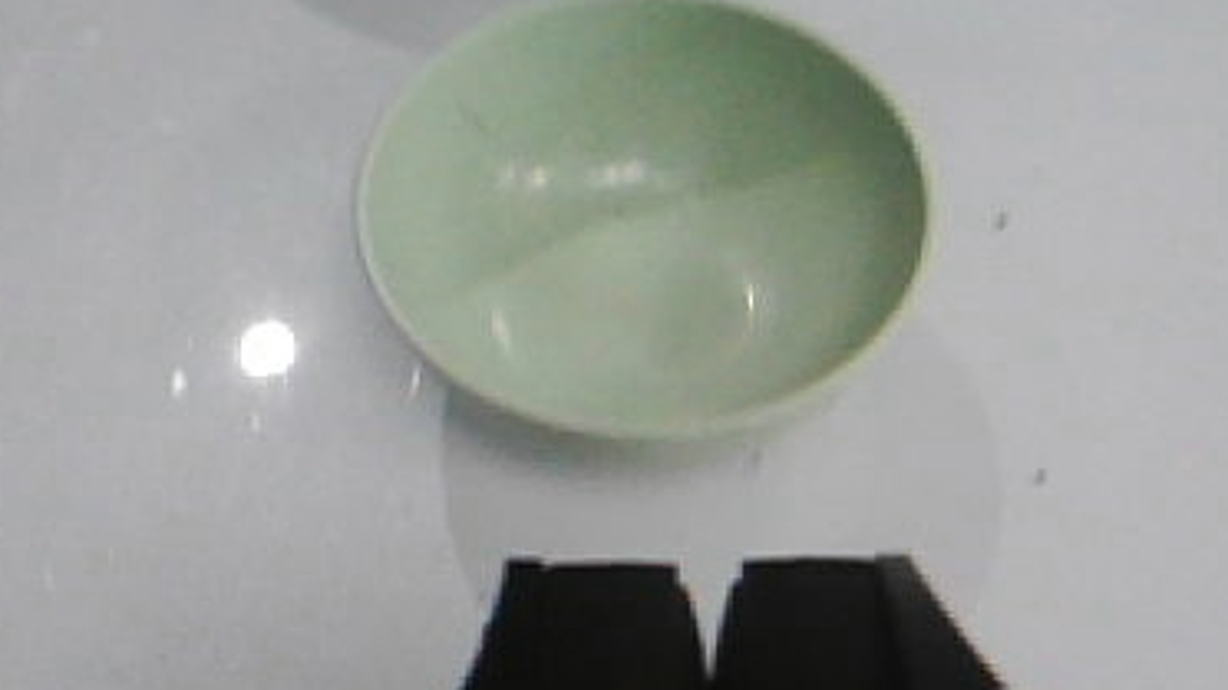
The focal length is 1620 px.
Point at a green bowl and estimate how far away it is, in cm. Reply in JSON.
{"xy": [642, 203], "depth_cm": 45.1}
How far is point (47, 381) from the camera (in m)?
0.41
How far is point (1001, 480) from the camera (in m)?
0.40
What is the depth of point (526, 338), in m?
0.42
